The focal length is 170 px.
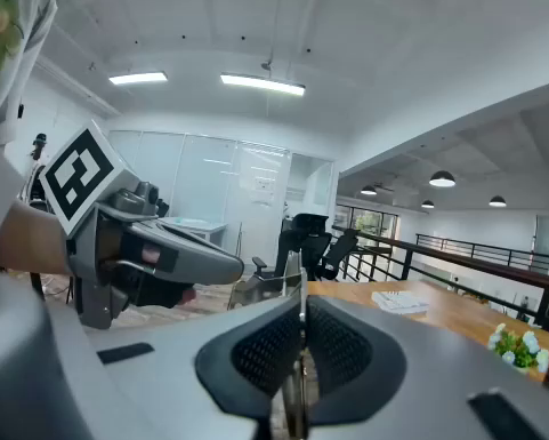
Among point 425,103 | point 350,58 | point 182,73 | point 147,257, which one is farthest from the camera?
point 182,73

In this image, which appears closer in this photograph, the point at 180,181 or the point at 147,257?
the point at 147,257

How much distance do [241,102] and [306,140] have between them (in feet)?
5.203

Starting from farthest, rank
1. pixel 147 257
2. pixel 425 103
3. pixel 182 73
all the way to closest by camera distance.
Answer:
pixel 182 73, pixel 425 103, pixel 147 257

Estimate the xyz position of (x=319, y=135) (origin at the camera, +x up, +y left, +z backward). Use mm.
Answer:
(1780, -892, -3258)

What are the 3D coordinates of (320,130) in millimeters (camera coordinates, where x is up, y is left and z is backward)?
(1886, -917, -3246)

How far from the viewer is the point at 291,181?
3646mm

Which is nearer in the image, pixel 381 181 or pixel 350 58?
pixel 350 58

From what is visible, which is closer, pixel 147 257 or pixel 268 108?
pixel 147 257

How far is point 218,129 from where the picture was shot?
10.537 ft

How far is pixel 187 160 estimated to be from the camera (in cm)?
325.5

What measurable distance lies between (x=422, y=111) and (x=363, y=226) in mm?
5845

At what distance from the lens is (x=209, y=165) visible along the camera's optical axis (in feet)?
10.750

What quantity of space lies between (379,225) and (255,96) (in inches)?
258.83

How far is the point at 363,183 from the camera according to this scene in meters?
5.631

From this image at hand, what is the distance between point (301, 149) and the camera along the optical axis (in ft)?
10.789

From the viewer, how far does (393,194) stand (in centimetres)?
519.4

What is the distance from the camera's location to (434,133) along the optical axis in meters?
1.090

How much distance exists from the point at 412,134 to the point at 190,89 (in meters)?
4.228

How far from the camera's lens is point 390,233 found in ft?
21.085

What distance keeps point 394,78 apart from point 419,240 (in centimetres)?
678.2

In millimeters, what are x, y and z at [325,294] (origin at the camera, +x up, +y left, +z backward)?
(-374, -246, -788)

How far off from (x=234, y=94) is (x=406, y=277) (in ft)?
14.044
